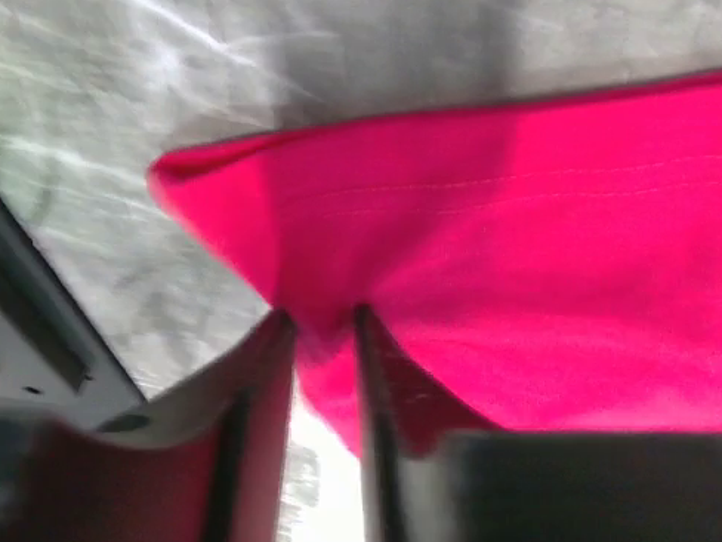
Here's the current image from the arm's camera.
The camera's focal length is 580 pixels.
[request] Along the viewing direction, how far away is point (441, 24)?
[1] 2.3 in
[2] 1.6 in
[3] 4.8 in
[4] 3.3 in
[reply] 4
[request] Distance of point (129, 436) from the lens?
[1] 2.6 in
[2] 15.5 in
[3] 4.7 in
[4] 8.5 in
[reply] 1
[request] I'm wondering how far point (153, 227) is from point (441, 24).
[1] 1.8 in
[2] 3.2 in
[3] 5.6 in
[4] 9.8 in
[reply] 2
[request] So how far away from us is point (335, 0) in this picture?
[1] 1.6 in
[2] 3.3 in
[reply] 2
[request] Depth-wise, point (280, 73) or point (153, 227): which comes first?
[1] point (280, 73)
[2] point (153, 227)
[reply] 1
[request] Check whether the distance from the camera to point (204, 27) is below 2 in.
[1] Yes
[2] No
[reply] 2
[request] How distant is point (204, 27) from point (280, 73)?
[reply] 0.5 in
[request] How far away does point (190, 400) sit from the point where this was shot?
[1] 1.1 in
[2] 1.6 in
[3] 3.5 in
[4] 2.4 in
[reply] 3
